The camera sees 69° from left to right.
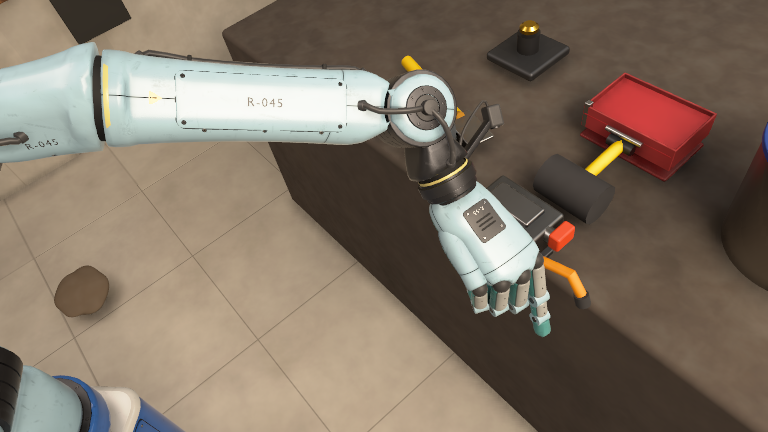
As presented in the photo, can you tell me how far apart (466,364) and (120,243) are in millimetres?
1341

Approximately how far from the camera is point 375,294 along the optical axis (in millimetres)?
1760

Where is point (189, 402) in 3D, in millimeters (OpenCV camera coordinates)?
(-569, 546, 1626)

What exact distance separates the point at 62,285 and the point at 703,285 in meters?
1.87

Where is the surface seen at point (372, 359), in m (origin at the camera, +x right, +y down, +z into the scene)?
(-0.034, 0.420, 1.625)

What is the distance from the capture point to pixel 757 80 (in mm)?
1096

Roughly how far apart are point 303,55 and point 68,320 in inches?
49.14

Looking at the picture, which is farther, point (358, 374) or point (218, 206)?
point (218, 206)

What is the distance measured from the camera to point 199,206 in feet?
6.94

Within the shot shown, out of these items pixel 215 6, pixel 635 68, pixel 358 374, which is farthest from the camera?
pixel 215 6

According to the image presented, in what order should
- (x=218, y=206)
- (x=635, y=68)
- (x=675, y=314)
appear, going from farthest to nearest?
(x=218, y=206) > (x=635, y=68) > (x=675, y=314)

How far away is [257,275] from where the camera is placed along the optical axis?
1875mm

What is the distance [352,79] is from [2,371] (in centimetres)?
65.8

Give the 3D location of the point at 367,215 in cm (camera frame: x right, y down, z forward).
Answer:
(-4.3, -0.1, 145.6)

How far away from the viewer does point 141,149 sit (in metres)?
2.38

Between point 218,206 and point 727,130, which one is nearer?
point 727,130

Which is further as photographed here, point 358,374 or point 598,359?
point 358,374

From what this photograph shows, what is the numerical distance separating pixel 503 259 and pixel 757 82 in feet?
2.79

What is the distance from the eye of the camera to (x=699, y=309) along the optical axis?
2.700ft

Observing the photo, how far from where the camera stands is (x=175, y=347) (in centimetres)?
174.8

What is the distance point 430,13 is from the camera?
1410 mm

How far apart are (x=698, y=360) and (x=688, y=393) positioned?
50mm

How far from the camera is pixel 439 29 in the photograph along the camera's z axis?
1.36 m
